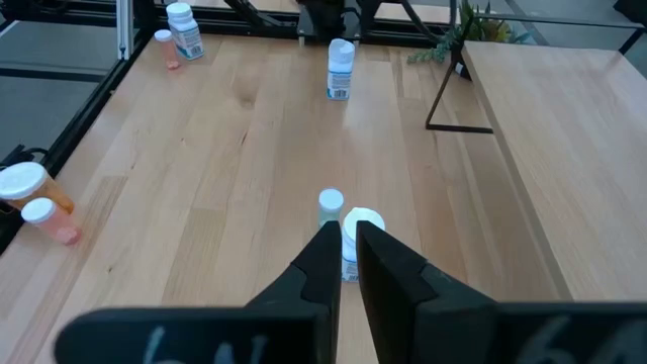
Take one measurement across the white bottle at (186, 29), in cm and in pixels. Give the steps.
Real size ≈ 4.6 cm
Endpoints: (173, 34), (197, 26)
Apparent size = √((197 − 173)² + (34 − 26)²) = 25 px
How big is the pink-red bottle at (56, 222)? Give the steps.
Real size ≈ 6.6 cm
Endpoints: (27, 203), (80, 237)
Apparent size = √((80 − 27)² + (237 − 203)²) = 63 px
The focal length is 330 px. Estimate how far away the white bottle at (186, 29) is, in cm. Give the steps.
Depth = focal length × real size / apparent size = 330 × 4.6 / 25 = 60.7 cm
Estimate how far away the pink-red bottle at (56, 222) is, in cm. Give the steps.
Depth = focal length × real size / apparent size = 330 × 6.6 / 63 = 34.6 cm
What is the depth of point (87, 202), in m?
0.406
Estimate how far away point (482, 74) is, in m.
0.359
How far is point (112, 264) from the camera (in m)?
0.358
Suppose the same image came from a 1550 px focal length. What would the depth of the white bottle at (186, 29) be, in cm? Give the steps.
Depth = focal length × real size / apparent size = 1550 × 4.6 / 25 = 285.2 cm
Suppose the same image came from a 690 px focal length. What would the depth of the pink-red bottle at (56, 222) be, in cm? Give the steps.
Depth = focal length × real size / apparent size = 690 × 6.6 / 63 = 72.3 cm
